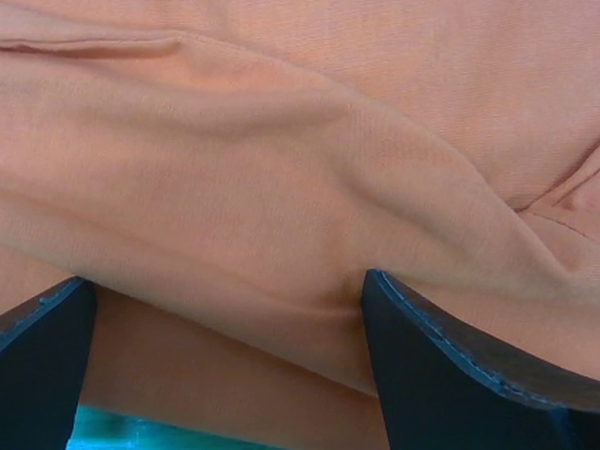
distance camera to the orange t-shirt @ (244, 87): 14.5 centimeters.
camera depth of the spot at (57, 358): 11.6 centimeters.
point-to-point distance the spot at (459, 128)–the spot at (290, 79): 4.6 centimeters.
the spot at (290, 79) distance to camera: 14.4 centimeters.
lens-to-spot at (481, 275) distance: 15.1 centimeters.
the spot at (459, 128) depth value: 15.0 centimeters.
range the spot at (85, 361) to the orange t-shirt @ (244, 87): 8.1 centimeters.
